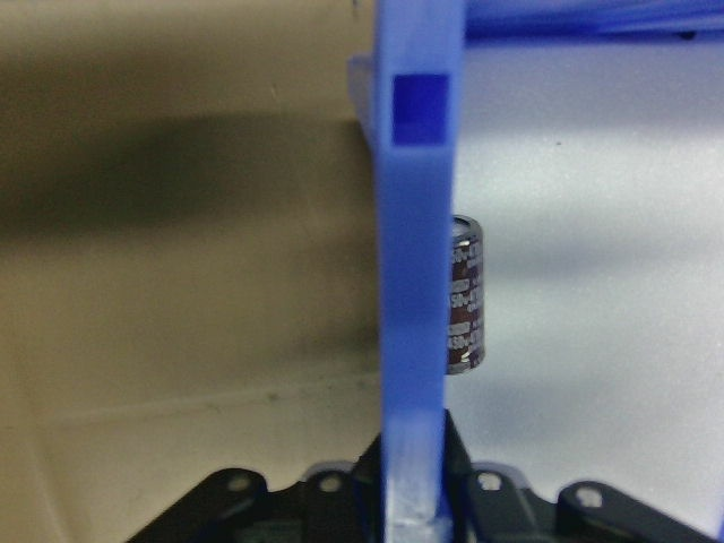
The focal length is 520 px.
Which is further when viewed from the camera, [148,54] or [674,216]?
[674,216]

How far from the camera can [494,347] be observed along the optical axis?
12.78 inches

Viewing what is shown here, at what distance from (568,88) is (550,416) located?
207 millimetres

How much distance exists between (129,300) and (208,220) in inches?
2.50

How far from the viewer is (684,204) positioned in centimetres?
31.1

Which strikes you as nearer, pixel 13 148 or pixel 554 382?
pixel 13 148

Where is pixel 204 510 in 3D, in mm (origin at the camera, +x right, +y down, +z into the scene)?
(-32, 47, 102)

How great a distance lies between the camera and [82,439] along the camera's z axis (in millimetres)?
311

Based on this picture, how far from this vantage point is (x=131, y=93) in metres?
0.256

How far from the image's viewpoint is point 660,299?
33.2cm

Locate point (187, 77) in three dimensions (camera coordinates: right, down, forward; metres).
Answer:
(-0.089, -0.096, 0.259)

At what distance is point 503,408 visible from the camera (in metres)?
0.341

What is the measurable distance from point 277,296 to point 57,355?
125 millimetres

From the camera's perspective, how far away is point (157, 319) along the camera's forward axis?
29.6 cm

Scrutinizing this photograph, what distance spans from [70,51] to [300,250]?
0.147 meters

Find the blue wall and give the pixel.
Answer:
(414, 283)

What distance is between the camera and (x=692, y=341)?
1.139ft
